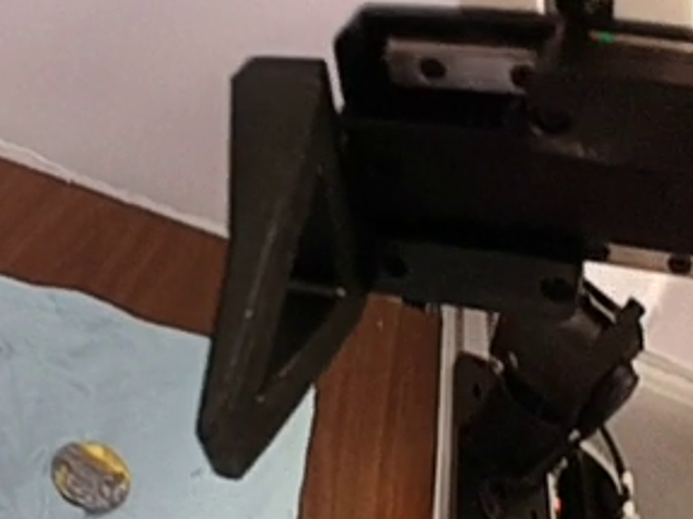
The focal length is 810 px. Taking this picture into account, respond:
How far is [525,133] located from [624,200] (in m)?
0.027

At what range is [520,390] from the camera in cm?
48.2

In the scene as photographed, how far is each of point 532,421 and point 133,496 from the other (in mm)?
241

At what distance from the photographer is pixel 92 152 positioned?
0.681m

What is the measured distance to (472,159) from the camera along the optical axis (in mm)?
174

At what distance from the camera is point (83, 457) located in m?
0.406

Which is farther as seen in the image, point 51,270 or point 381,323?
point 381,323

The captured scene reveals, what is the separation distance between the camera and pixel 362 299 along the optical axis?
0.614ft

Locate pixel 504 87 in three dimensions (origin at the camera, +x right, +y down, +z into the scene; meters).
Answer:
(0.033, -0.036, 0.166)

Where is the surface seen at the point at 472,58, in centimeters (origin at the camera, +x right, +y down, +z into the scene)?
(2.6, -4.2, 16.4)

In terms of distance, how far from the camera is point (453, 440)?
529 mm

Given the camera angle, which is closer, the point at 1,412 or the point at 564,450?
the point at 1,412

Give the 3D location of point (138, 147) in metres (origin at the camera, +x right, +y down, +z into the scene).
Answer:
(-0.177, -0.097, 0.674)

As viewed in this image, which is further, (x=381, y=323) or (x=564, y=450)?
(x=381, y=323)

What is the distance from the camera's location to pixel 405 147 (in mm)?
178

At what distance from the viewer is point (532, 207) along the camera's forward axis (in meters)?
0.178

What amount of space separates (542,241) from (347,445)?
0.345m

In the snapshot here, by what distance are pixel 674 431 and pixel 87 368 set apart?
478 millimetres

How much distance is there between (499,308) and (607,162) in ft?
0.146

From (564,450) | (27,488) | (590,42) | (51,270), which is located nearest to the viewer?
(590,42)

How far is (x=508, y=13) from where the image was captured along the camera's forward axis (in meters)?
0.162

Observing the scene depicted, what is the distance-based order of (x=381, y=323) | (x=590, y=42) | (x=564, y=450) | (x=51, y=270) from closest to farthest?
(x=590, y=42), (x=564, y=450), (x=51, y=270), (x=381, y=323)
